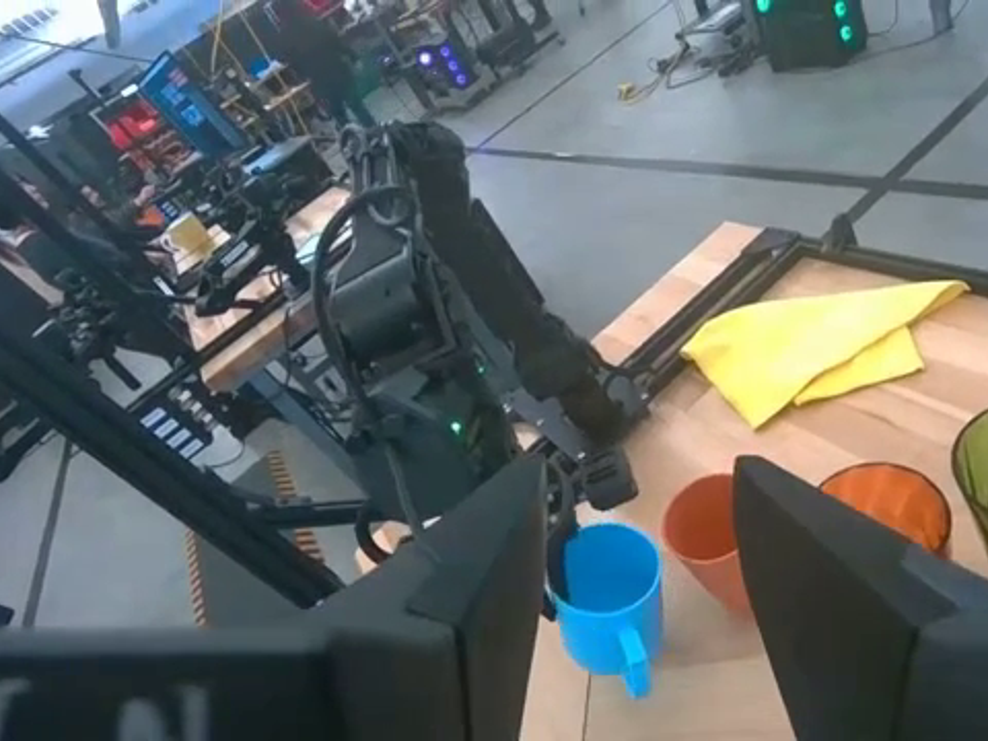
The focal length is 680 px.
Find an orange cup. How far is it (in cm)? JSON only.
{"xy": [884, 490], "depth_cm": 45.4}
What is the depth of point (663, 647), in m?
0.56
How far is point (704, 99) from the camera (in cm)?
409.7
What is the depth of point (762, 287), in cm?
91.5
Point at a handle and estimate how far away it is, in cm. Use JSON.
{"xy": [630, 641], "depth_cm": 48.3}
